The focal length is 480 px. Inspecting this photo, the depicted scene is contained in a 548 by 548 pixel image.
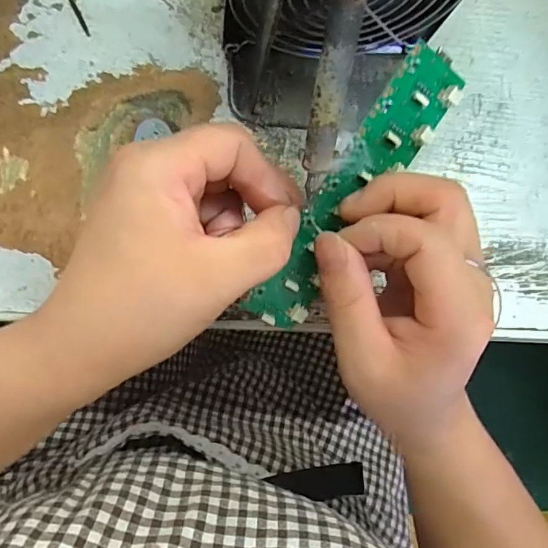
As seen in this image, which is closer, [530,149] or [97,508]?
[97,508]

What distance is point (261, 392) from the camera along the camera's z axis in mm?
458

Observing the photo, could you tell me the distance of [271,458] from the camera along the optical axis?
0.37 meters

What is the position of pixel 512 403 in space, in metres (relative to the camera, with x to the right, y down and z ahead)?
(0.565, 0.307, 1.134)

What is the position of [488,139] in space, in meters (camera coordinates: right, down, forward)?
(0.134, -0.084, 0.299)

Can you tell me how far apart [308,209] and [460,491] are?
0.16m

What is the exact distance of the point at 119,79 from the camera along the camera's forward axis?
27.0 centimetres

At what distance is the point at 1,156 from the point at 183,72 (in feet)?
0.36

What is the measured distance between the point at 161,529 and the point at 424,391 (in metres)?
0.13

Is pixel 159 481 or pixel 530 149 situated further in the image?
pixel 530 149

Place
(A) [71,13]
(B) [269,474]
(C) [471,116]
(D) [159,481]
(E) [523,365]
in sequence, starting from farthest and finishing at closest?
(E) [523,365] > (B) [269,474] > (C) [471,116] > (A) [71,13] > (D) [159,481]

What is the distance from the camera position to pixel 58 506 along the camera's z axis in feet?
0.70

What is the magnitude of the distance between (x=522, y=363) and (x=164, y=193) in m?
1.16

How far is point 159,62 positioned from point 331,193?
139mm

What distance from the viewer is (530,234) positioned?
0.970 ft

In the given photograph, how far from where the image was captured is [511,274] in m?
0.29

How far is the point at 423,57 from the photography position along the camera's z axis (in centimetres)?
20.0

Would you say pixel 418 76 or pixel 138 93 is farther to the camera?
pixel 138 93

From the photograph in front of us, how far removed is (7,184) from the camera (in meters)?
0.26

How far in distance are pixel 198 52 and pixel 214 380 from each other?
275mm

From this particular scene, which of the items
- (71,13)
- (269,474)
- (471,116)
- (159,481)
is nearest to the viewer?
(159,481)

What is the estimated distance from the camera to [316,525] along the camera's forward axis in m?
0.24

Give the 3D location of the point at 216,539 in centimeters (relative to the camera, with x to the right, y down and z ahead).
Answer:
(-2.7, 12.2, 22.1)
